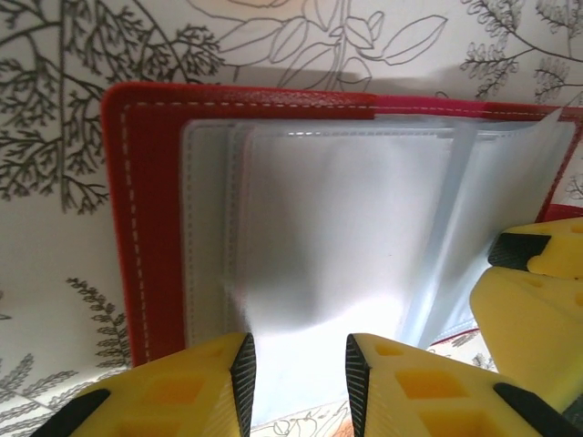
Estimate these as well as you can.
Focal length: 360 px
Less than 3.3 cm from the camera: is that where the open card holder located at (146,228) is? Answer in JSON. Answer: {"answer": false}
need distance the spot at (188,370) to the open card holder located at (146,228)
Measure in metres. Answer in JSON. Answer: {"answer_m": 0.031}
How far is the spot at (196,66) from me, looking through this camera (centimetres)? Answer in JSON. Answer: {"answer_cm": 6.8}
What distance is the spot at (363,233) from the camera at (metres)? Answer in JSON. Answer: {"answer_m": 0.102}
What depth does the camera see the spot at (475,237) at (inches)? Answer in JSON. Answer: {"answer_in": 5.1}
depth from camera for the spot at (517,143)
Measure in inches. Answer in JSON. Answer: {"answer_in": 4.6}
